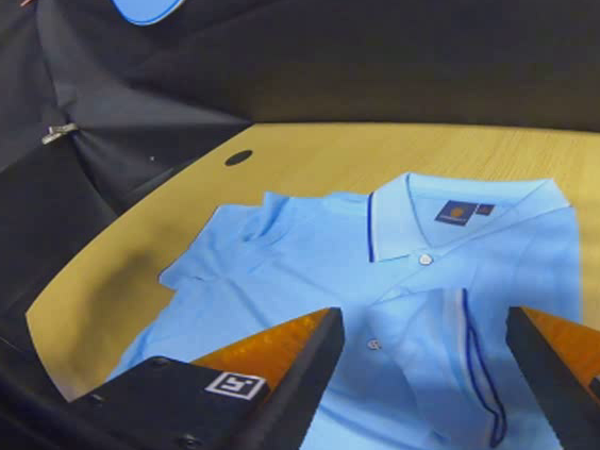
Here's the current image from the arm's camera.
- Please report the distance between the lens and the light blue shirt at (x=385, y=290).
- around 23.0 cm
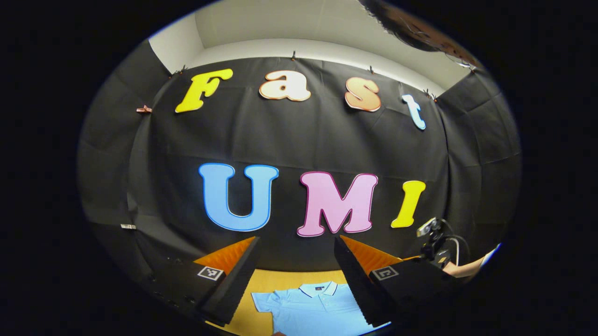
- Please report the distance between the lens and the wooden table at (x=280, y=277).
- around 57.4 cm
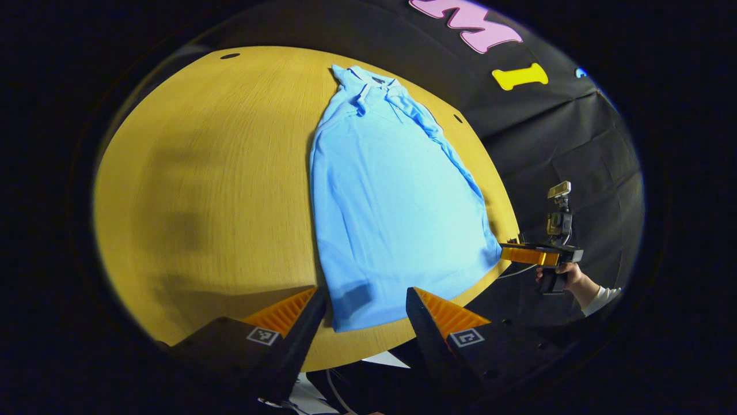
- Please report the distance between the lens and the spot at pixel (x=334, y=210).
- around 17.7 cm
